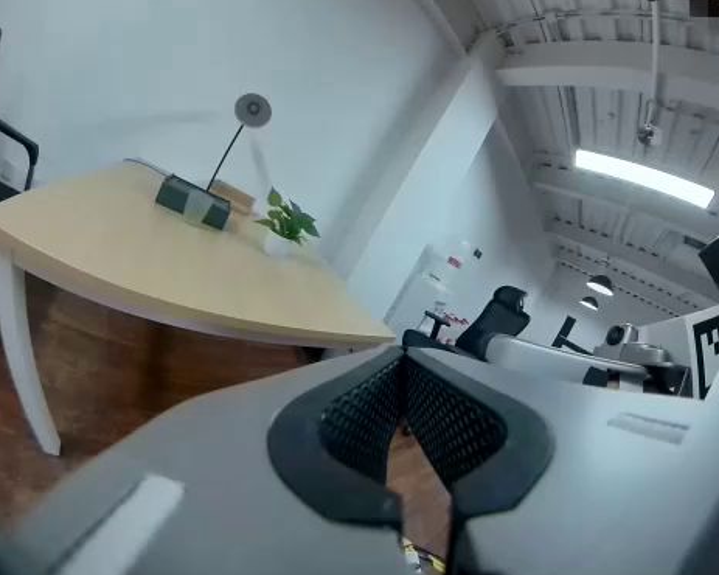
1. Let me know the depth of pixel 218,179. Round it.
40 in
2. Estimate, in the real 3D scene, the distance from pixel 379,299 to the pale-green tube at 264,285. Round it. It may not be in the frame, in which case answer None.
None
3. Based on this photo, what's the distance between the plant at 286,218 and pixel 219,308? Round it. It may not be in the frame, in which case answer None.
17 in
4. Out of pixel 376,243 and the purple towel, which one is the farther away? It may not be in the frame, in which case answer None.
None
